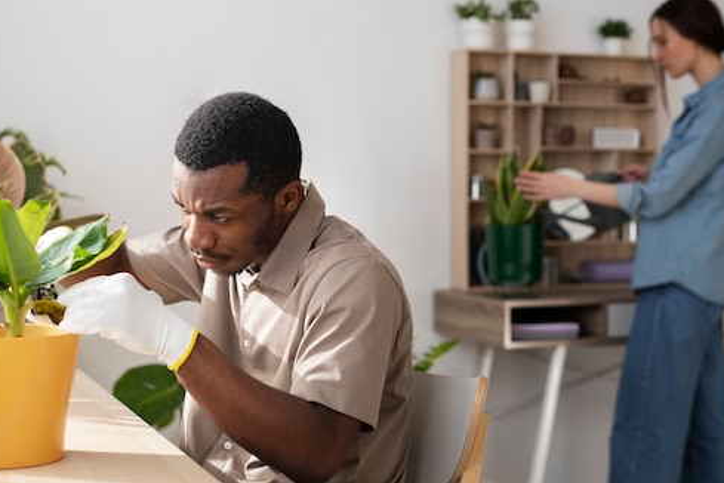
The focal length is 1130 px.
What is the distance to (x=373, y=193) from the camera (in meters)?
3.50

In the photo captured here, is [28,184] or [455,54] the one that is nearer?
[28,184]

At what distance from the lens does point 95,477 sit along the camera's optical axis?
109cm

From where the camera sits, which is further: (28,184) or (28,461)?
(28,184)

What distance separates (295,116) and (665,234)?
1114mm

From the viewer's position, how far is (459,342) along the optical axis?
11.8ft

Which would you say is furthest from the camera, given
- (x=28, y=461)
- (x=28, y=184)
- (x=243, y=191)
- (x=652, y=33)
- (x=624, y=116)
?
(x=624, y=116)

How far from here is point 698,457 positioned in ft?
10.5

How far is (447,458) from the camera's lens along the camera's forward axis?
1465 millimetres

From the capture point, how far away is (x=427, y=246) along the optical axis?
3596mm

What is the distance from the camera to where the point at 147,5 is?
318 centimetres

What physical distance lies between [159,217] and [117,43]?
501mm

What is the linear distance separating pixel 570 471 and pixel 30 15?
7.39 ft

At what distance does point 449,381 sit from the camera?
1498 mm

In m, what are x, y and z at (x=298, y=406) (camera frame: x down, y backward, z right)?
(0.19, -1.32, -0.07)

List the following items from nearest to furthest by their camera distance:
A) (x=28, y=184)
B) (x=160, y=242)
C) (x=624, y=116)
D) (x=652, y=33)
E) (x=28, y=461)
(x=28, y=461) → (x=160, y=242) → (x=28, y=184) → (x=652, y=33) → (x=624, y=116)

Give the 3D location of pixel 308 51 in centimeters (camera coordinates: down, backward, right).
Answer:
(-57, -338, -16)

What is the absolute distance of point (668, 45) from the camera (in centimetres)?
313

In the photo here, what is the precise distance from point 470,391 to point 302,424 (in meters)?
0.25

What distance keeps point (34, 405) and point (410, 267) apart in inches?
98.6

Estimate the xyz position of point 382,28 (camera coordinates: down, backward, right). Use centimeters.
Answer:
(-65, -347, 6)

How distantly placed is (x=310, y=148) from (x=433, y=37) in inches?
21.6

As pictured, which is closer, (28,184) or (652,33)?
(28,184)
